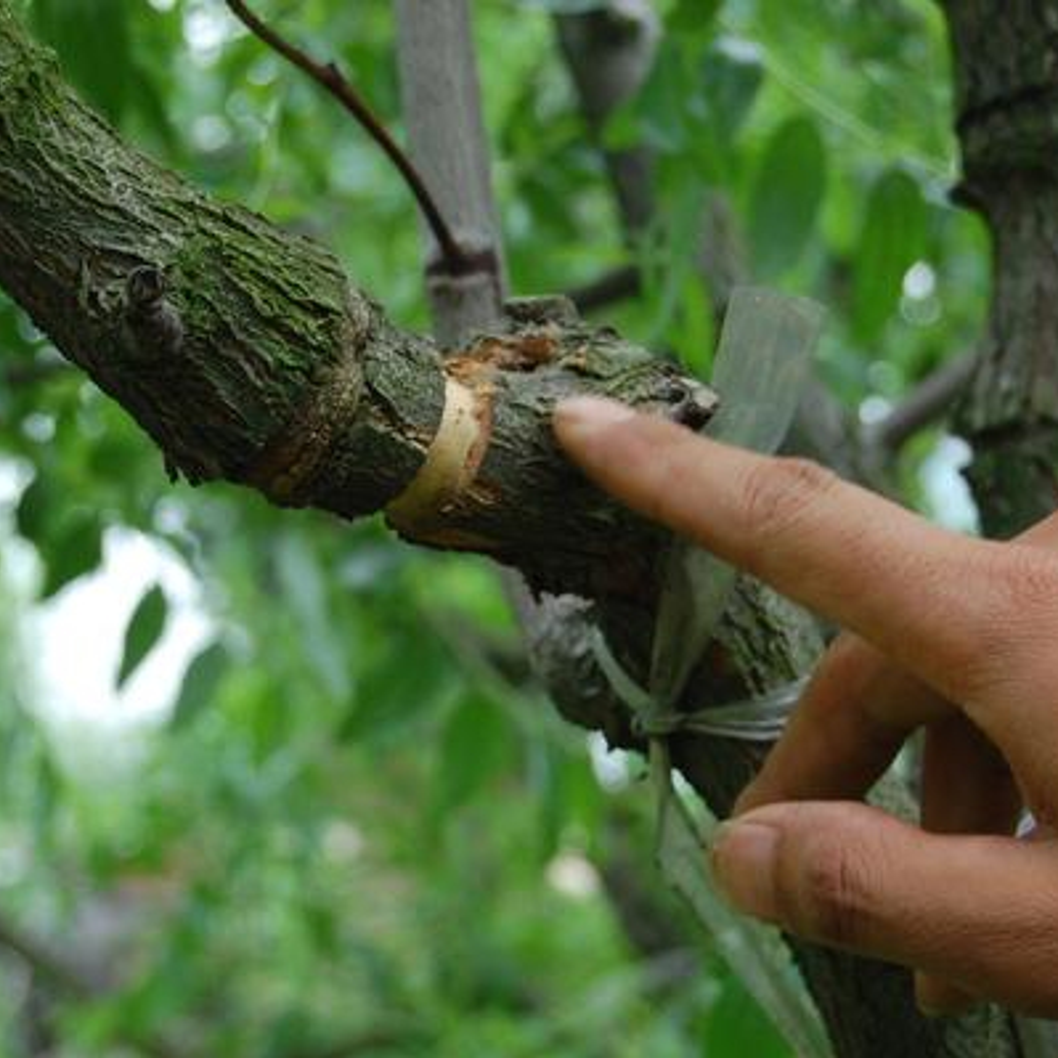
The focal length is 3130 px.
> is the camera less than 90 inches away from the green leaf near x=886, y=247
Yes.
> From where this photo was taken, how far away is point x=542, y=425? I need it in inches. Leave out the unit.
25.1
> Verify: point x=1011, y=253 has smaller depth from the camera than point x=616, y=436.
No.
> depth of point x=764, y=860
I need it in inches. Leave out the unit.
24.3
